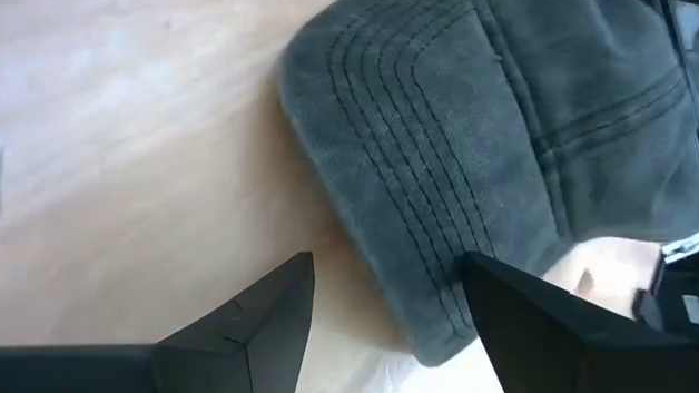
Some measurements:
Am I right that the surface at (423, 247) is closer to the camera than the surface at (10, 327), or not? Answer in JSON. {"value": false}
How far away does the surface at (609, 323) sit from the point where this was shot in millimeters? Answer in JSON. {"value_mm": 61}
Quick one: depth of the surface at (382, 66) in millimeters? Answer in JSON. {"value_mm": 107}
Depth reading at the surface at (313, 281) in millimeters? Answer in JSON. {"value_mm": 104}
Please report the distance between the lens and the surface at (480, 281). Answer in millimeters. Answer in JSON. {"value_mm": 92}
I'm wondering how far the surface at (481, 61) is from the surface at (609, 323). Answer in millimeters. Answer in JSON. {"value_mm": 87}
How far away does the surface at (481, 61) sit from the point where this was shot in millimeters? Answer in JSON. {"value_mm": 118}
